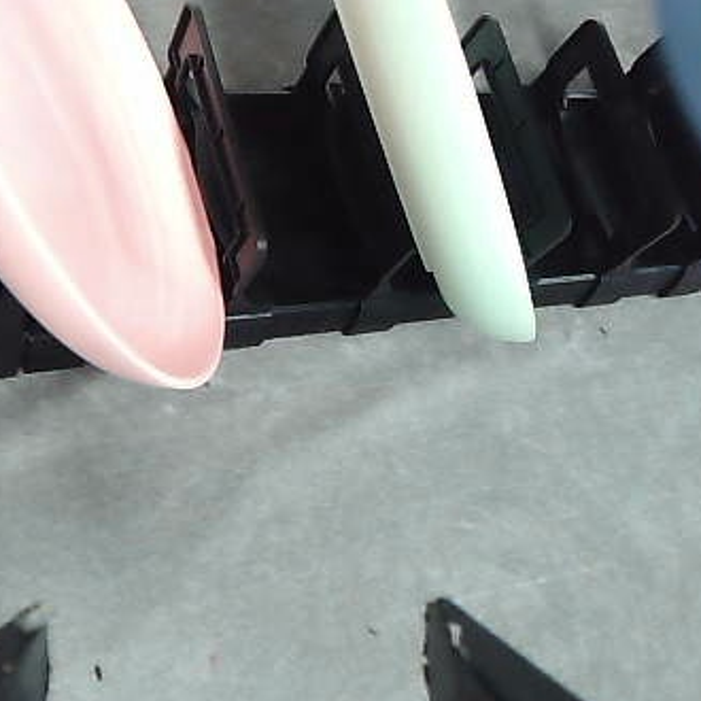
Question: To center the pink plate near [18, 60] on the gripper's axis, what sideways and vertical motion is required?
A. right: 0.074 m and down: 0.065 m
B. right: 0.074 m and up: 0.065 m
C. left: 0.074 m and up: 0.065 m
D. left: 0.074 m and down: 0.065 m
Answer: C

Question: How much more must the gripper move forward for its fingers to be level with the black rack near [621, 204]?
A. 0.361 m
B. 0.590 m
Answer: A

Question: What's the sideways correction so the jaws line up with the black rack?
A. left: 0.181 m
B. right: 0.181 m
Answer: B

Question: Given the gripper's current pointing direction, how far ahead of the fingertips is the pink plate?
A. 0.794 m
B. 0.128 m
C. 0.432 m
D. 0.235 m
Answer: D

